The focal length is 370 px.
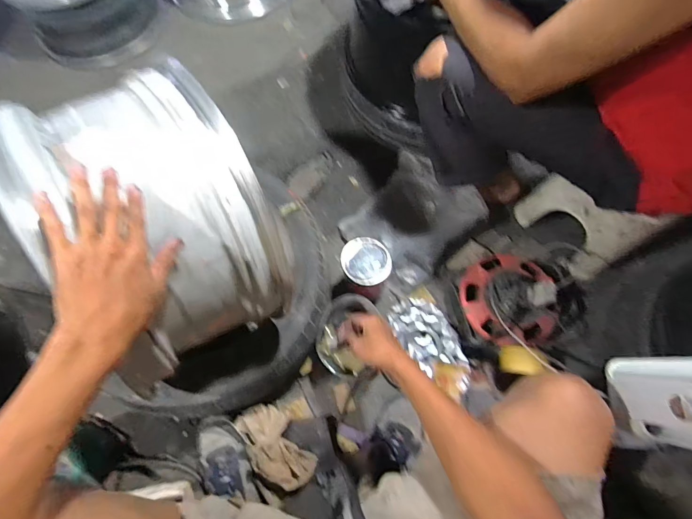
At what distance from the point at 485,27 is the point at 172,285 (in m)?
0.55

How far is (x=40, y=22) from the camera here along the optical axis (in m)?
1.10

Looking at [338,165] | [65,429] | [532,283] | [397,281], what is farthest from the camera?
[338,165]

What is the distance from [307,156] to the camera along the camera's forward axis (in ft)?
3.42

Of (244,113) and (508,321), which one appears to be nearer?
(508,321)

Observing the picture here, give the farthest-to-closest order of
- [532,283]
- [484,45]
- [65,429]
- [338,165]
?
[338,165] → [532,283] → [484,45] → [65,429]

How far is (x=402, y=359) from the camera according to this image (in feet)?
1.75

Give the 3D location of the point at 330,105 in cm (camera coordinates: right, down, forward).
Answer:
(-4.8, -45.1, 109.5)

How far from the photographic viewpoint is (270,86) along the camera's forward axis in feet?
3.65

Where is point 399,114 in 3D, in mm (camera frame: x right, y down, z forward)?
(127, -349, 907)

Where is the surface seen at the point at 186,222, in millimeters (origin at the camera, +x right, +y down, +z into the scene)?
(-192, -44, 443)

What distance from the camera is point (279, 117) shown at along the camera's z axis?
1080 millimetres

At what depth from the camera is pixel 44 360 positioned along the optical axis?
292 millimetres

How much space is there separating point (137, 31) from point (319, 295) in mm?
1158

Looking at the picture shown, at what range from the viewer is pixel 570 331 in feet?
2.71

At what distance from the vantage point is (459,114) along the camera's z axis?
0.63m

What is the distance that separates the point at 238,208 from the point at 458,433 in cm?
37.7

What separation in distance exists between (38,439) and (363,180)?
0.86 metres

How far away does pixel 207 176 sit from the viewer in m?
0.45

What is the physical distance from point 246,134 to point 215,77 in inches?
8.43

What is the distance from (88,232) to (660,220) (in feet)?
2.86

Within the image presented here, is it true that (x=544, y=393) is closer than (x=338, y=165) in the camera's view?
Yes

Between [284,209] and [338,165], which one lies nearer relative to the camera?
[284,209]
